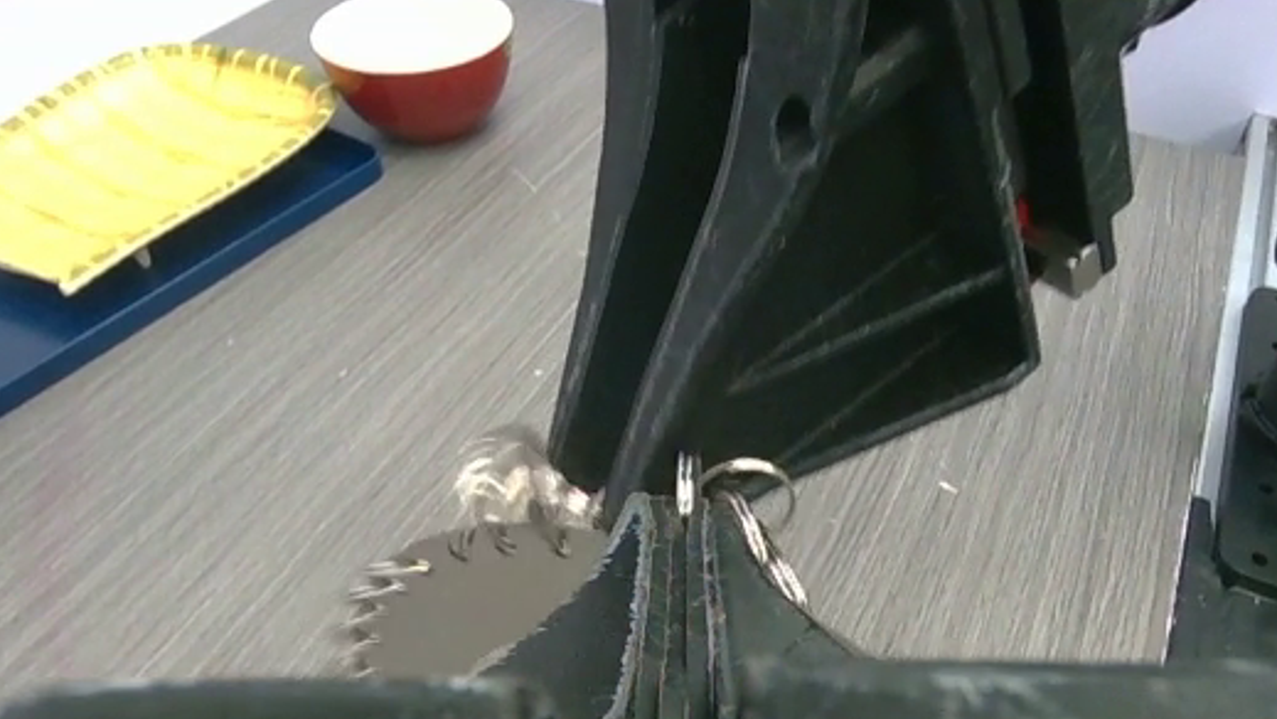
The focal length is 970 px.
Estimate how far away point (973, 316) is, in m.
0.163
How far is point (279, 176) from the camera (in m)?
0.554
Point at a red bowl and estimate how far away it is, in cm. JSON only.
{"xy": [434, 30], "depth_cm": 60.3}
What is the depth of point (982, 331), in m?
0.165
